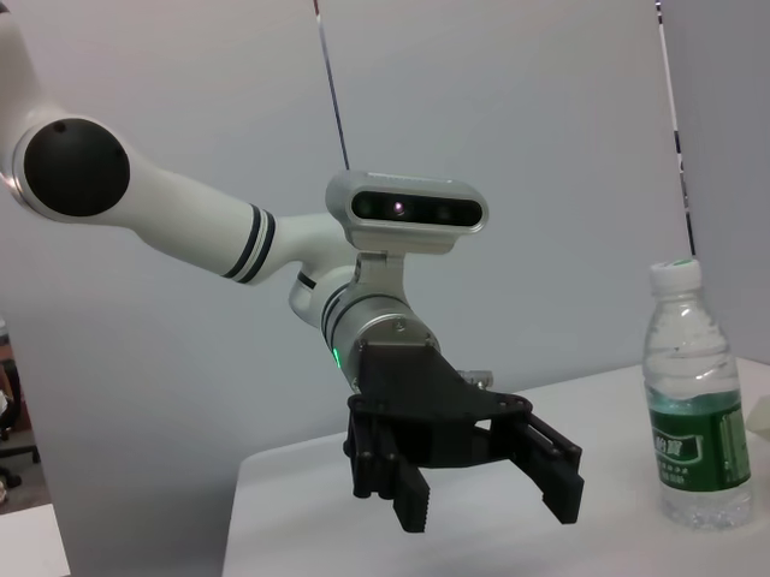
> I'm curious how long the bottle at (691,372) is. I need it in mm. Leave out the unit.
179
> From this photo, how wide is the cap at (671,277), in mm? Leave out the unit.
20
> Can you tell how far the bottle at (691,372) is from the camera, in mm? Leave out the unit.
476
> The cap at (671,277) and the bottle at (691,372): distance, in mm? Leave out the unit.
63
